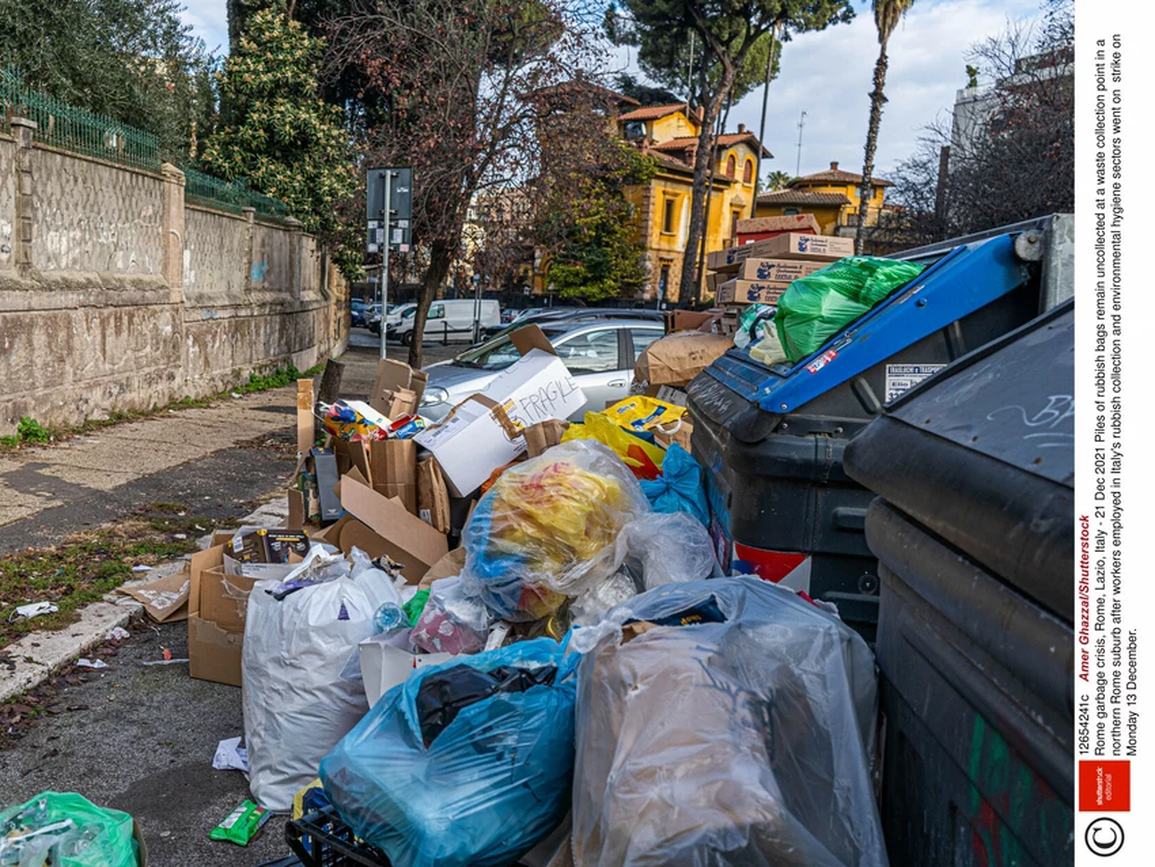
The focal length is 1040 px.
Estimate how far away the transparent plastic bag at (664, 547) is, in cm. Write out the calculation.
Opposite edges: (623, 559), (716, 559)
Physical size ≈ 32.3 cm
Size in pixels = 716 - 623 = 93 px
Distance = focal length * physical size / size in pixels = 1040 * 32.3 / 93 = 361.2 cm
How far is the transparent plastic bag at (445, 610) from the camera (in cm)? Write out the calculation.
Opposite edges: (410, 631), (488, 630)
Physical size ≈ 26.8 cm
Size in pixels = sqrt((488 - 410)^2 + (631 - 630)^2) = 78 px
Distance = focal length * physical size / size in pixels = 1040 * 26.8 / 78 = 357.3 cm
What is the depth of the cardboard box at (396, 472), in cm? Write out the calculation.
Opposite edges: (409, 439), (410, 513)
Physical size ≈ 39.5 cm
Size in pixels = sqrt((410 - 409)^2 + (513 - 439)^2) = 74 px
Distance = focal length * physical size / size in pixels = 1040 * 39.5 / 74 = 555.1 cm
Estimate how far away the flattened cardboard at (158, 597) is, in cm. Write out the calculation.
Opposite edges: (117, 591), (189, 575)
Physical size ≈ 37.6 cm
Size in pixels = sqrt((189 - 117)^2 + (591 - 575)^2) = 74 px
Distance = focal length * physical size / size in pixels = 1040 * 37.6 / 74 = 528.4 cm
